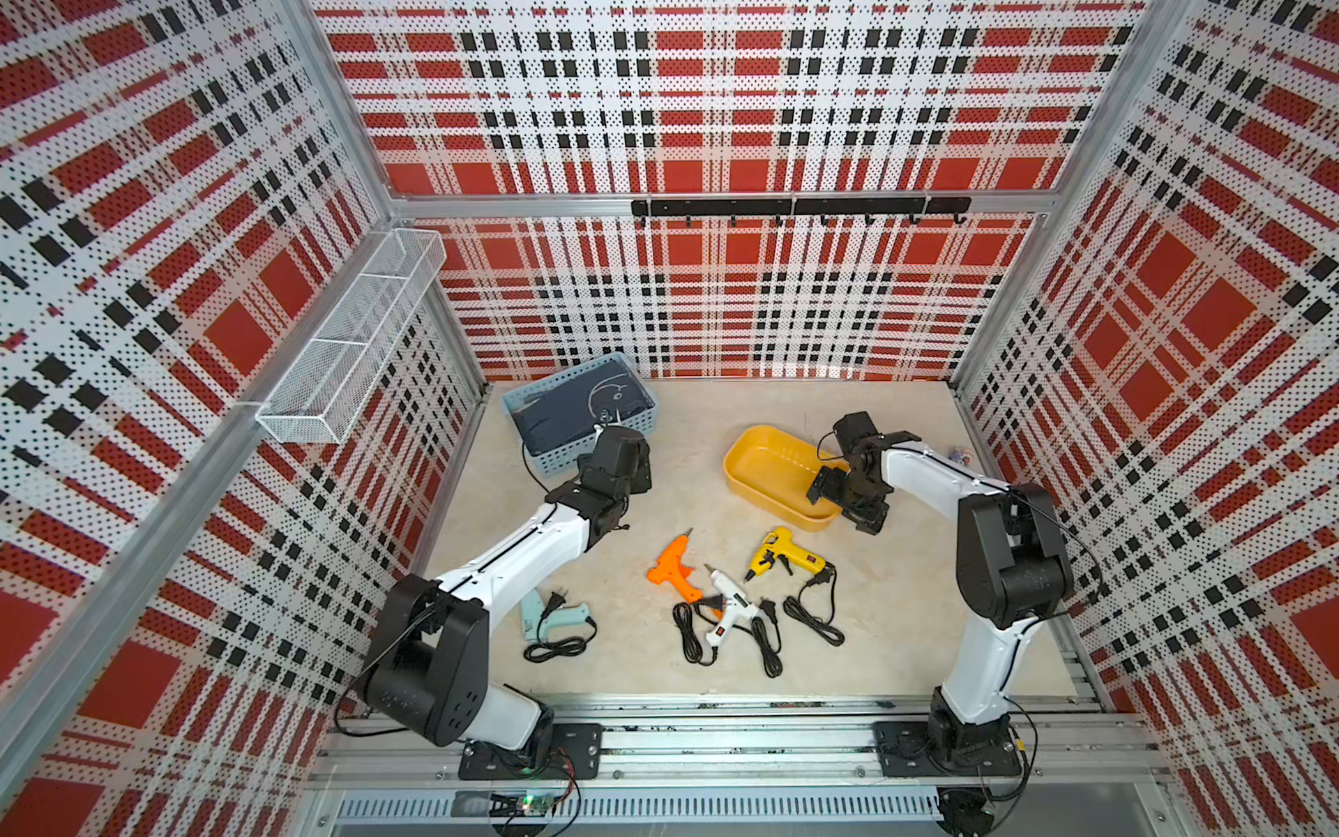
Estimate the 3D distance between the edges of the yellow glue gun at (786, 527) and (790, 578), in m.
0.092
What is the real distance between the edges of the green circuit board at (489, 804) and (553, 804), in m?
0.112
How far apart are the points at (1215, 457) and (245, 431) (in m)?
1.209
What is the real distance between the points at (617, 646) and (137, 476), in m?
0.629
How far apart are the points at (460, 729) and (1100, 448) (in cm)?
99.6
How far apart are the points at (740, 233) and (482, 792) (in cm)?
101.1
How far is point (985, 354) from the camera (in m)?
1.161
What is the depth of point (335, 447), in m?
0.797
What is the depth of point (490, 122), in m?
0.823
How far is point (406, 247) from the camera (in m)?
0.920
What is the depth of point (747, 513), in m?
1.015
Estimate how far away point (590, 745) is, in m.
0.750
